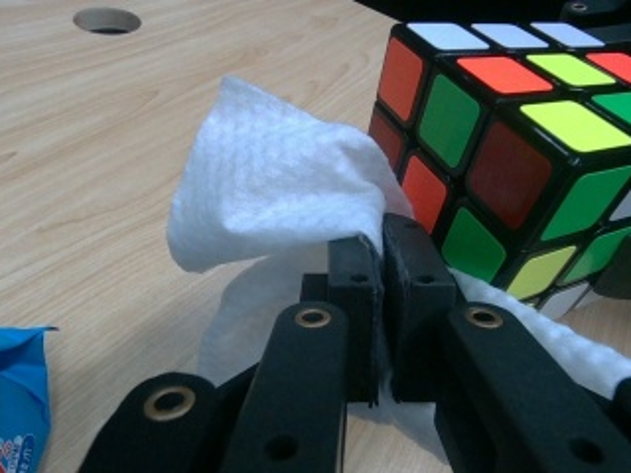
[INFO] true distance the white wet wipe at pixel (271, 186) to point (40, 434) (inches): 4.5
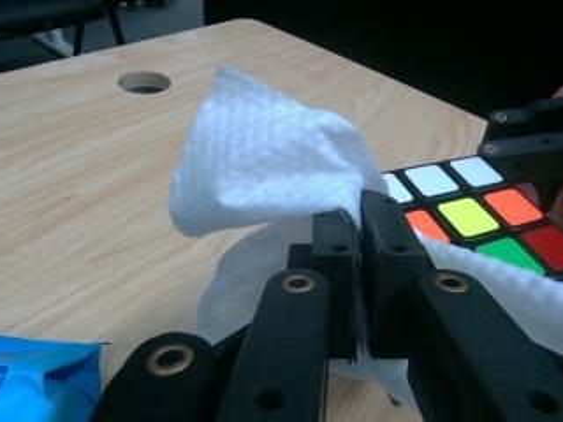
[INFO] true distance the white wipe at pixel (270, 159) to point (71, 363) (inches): 4.4
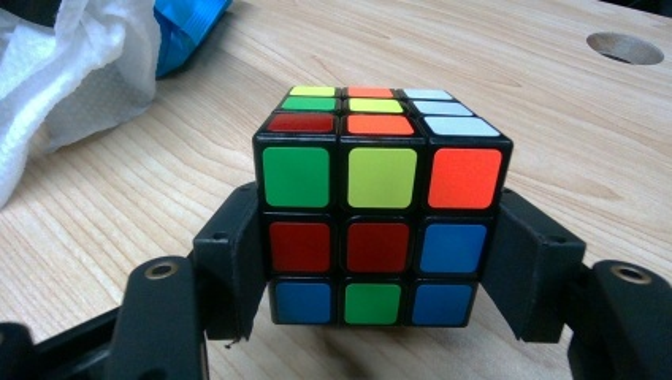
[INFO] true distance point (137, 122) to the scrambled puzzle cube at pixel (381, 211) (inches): 6.4
